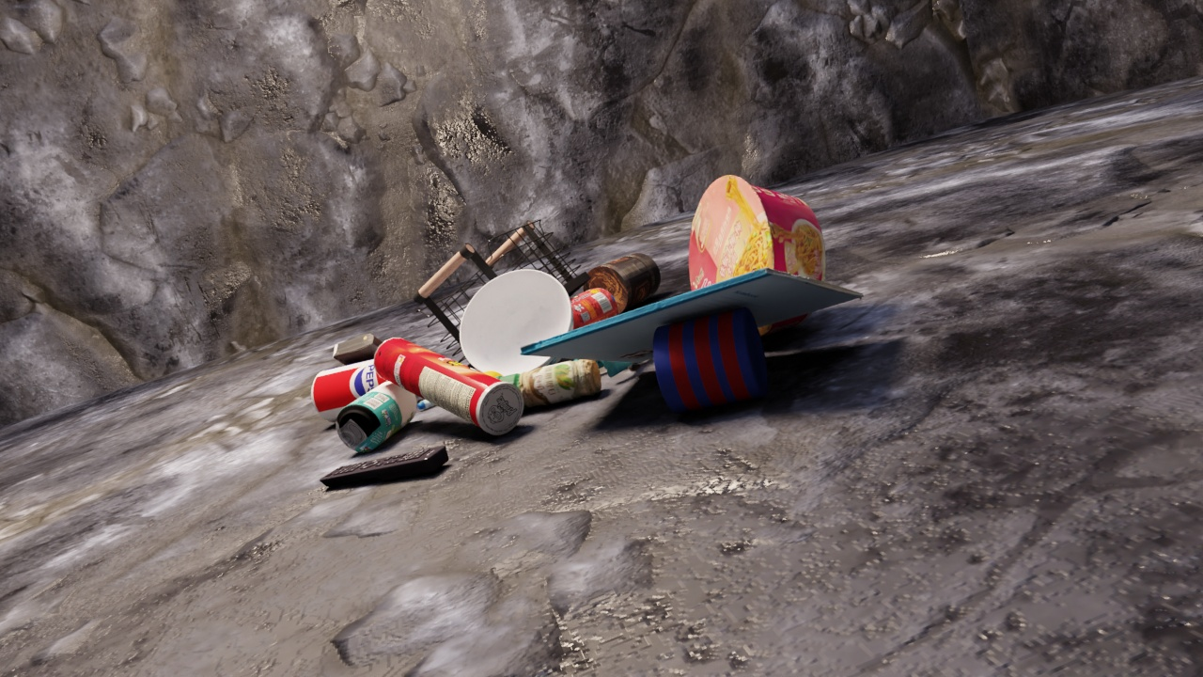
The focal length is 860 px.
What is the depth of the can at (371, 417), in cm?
95.4
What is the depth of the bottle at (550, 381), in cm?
88.2
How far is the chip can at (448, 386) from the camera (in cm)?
89.5
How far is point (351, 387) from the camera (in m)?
1.07
